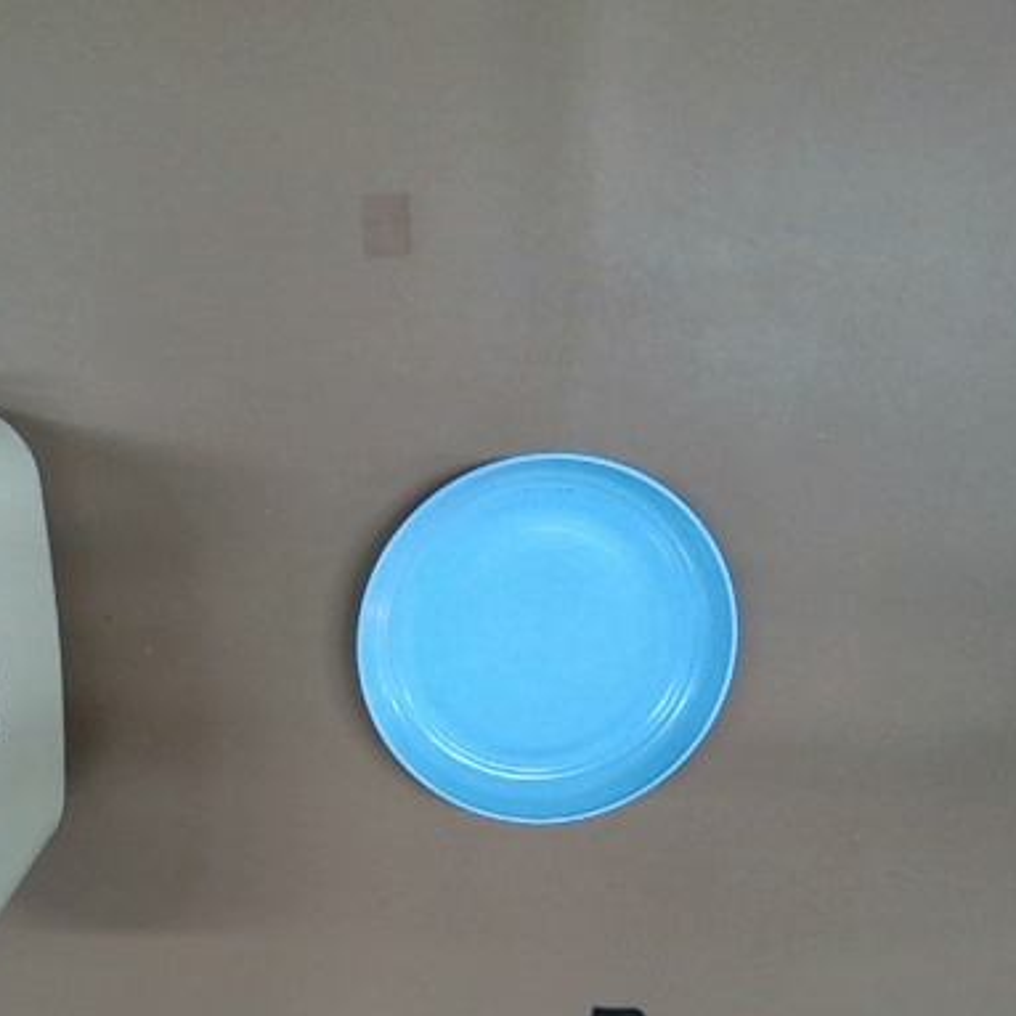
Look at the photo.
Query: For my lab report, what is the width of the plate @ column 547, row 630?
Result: 7.8 inches
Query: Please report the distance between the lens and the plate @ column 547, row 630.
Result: 21.7 inches
